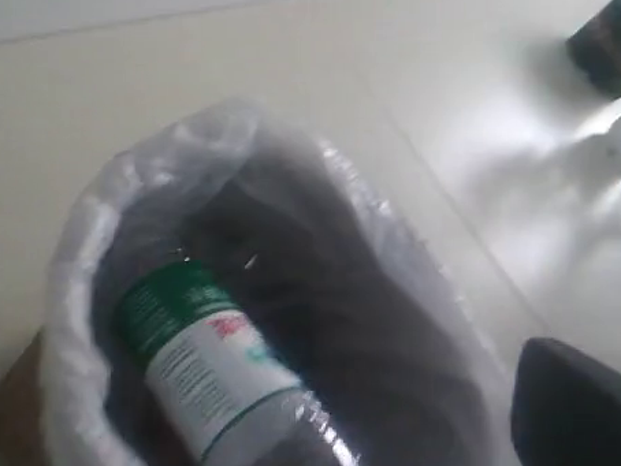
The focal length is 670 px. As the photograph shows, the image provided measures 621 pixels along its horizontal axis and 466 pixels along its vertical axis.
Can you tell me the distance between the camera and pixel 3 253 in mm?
394

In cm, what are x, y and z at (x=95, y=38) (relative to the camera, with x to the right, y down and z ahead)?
(-16.2, -14.6, 49.8)

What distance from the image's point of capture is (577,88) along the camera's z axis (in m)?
0.847

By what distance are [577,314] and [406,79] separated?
0.874ft

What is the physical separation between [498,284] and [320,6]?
0.306 metres

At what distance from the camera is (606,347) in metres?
0.618

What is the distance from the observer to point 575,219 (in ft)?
2.285

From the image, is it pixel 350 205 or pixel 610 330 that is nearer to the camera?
pixel 350 205

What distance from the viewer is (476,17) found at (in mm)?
793

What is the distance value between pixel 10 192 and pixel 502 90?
0.533 m

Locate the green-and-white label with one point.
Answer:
[196,366]

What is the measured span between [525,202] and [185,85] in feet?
1.140

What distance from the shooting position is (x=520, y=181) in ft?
2.229

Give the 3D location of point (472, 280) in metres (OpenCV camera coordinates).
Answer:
(0.133, 0.040, 0.568)

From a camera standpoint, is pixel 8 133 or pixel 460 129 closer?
pixel 8 133

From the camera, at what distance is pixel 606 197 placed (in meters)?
0.751

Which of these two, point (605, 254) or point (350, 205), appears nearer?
point (350, 205)

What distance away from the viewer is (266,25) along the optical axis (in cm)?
59.4
